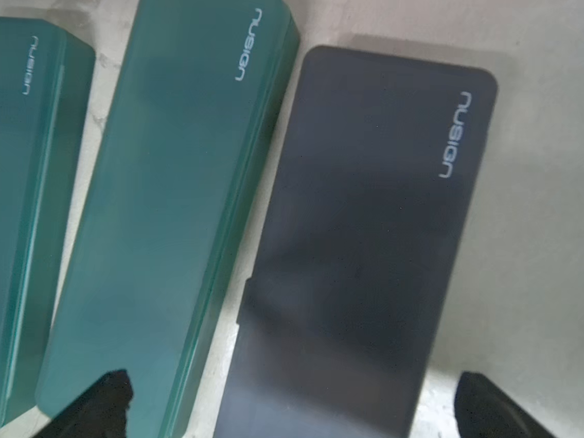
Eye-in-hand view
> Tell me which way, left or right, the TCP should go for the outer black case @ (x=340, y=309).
right
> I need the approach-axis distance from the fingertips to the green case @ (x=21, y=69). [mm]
~120 mm
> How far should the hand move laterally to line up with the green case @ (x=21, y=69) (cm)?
14 cm left
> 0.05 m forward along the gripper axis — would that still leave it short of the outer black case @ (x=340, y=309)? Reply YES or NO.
NO
